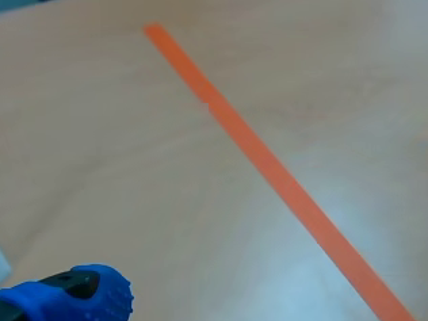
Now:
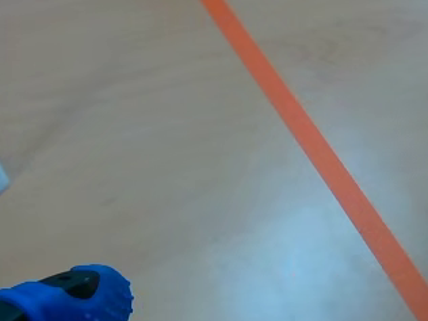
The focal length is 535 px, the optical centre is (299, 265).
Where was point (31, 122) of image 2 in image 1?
[28, 209]
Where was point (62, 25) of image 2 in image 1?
[52, 113]
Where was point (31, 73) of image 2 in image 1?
[25, 162]
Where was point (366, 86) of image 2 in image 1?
[344, 142]
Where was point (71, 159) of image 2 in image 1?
[68, 241]
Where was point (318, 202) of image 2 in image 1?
[310, 259]
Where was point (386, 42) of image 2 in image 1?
[359, 99]
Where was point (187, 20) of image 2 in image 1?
[169, 97]
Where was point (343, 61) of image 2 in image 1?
[320, 121]
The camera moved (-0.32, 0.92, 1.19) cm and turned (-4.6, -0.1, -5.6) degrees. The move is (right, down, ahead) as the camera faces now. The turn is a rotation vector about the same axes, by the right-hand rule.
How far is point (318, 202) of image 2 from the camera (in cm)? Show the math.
In image 1: (310, 259)
Lens distortion: small
Corrected for the turn = (310, 259) rotated by (4.6, 0.1, 5.6) degrees = (314, 217)
Shift in y = 217 - 202 = 15 px
Pixels from centre = 217 - 265 = -48 px
Depth = (focal length × move down - pixels from centre × move ahead) / shift = (535 × 0.92 - (-48) × 1.19) / 15 = (492.2 - (-57.12)) / 15 = 549.32 / 15 = 36.6 cm
